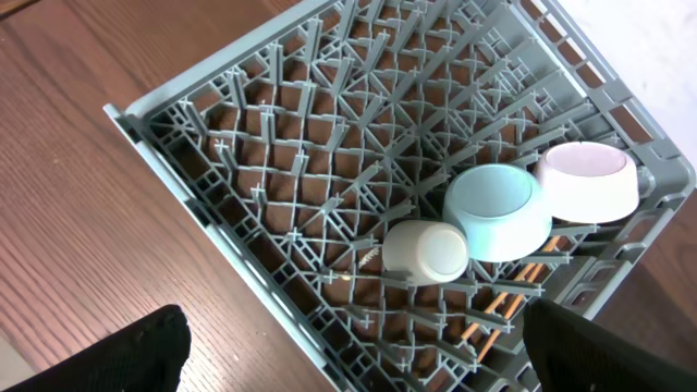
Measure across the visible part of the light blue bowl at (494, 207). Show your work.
Actual span: about 11.1 cm
Edges: (476, 166), (516, 258)
Apparent span = sqrt((516 - 476)^2 + (258 - 166)^2) = 100 px
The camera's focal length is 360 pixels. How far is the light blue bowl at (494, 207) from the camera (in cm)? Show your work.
Distance = focal length * actual span / apparent span = 360 * 11.1 / 100 = 40.0 cm
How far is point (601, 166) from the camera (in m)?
0.40
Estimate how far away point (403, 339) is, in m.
0.42
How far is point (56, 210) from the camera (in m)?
0.38
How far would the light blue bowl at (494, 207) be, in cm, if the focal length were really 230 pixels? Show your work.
Distance = focal length * actual span / apparent span = 230 * 11.1 / 100 = 25.5 cm
